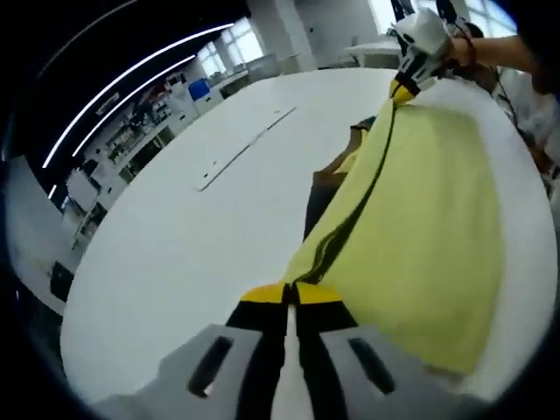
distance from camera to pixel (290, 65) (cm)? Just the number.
307.8
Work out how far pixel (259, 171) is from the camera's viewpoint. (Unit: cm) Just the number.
26.8
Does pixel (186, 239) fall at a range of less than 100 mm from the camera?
no
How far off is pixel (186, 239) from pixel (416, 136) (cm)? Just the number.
35.4
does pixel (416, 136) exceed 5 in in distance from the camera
yes
